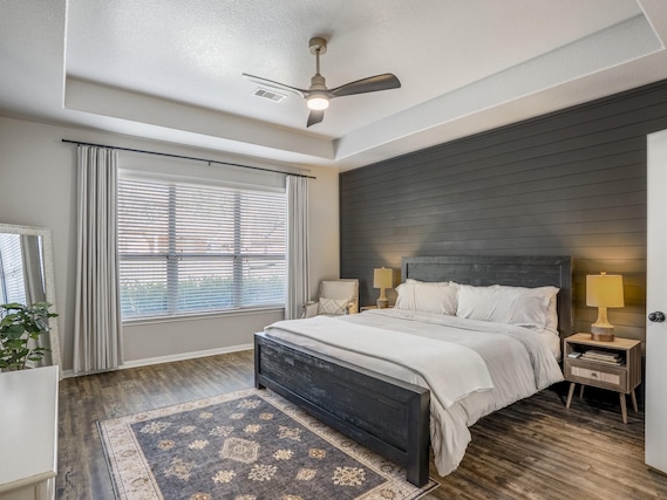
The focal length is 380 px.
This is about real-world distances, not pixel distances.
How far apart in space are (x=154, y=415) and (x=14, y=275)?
1906mm

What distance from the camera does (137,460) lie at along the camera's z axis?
2.46 meters

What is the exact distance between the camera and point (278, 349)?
3441 millimetres

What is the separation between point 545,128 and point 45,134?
5.16 m

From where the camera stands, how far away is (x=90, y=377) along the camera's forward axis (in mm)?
4098

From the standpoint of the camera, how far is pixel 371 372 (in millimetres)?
2543

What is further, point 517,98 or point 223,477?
point 517,98

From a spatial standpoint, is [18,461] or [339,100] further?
[339,100]

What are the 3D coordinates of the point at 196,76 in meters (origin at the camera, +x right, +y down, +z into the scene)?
(-1.28, -1.61, 3.54)

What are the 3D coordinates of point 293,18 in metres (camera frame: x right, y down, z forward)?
(-0.28, -1.64, 2.71)

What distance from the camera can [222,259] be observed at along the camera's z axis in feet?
17.4

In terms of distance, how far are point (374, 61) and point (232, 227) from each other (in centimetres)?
302

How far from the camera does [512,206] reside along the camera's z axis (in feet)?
13.6

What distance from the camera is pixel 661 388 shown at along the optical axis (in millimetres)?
2352

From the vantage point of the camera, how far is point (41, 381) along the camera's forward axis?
2338 mm

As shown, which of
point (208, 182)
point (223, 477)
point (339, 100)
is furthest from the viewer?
point (208, 182)

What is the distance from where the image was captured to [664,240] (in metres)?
2.37

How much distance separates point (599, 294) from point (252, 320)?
4137mm

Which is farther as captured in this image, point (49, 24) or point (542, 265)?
point (542, 265)

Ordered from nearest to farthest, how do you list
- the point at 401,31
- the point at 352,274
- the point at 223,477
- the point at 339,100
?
the point at 223,477, the point at 401,31, the point at 339,100, the point at 352,274

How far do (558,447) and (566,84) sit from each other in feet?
9.14

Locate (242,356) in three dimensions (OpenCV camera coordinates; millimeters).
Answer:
(-1215, 1413, 5058)

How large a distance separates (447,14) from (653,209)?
185cm
